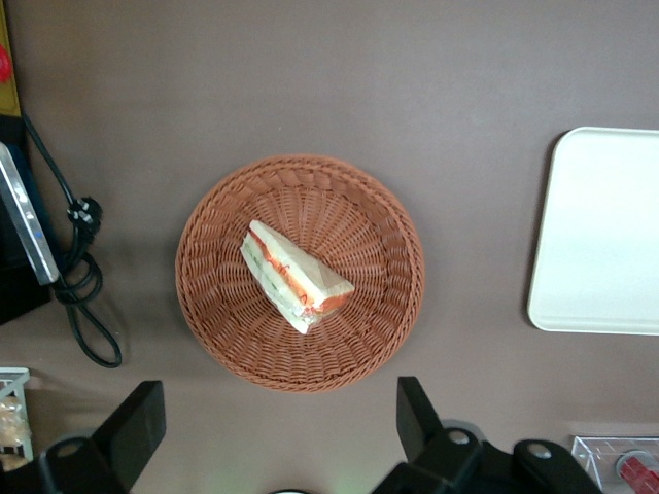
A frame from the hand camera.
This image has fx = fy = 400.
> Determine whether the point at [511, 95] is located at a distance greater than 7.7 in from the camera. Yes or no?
yes
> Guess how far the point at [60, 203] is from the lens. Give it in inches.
19.6
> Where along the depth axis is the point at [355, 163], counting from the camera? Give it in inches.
19.5
